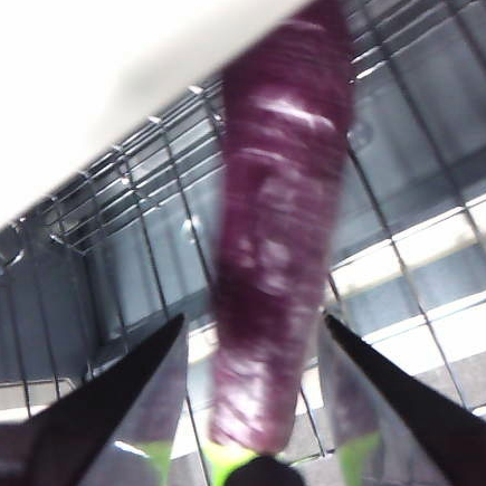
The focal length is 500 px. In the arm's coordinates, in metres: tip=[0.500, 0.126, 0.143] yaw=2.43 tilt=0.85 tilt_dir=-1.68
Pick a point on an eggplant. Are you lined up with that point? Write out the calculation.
Eggplant: pixel (283, 241)
Spot straight below the gripper: (261, 326)
Gap right in the picture ≈ 0.009 m
Gap up in the picture ≈ 0.021 m
Picture right, in the arm's axes = (cos(yaw), sin(yaw)) = (cos(2.43), sin(2.43)) = (-0.757, 0.653)
Picture up, in the arm's axes = (-sin(yaw), cos(yaw)) = (-0.653, -0.757)
Move = gap right * picture right + gap up * picture up = 0.009 * (-0.757, 0.653) + 0.021 * (-0.653, -0.757) = (-0.021, -0.010) m
New position = tip + move = (0.500, 0.126) + (-0.021, -0.010) = (0.479, 0.116) m
Distance to move = sqrt((-0.021)^2 + (-0.010)^2) = 0.023 m
Lined up (within 0.02 m)? 0.023 >= 0.02, so no
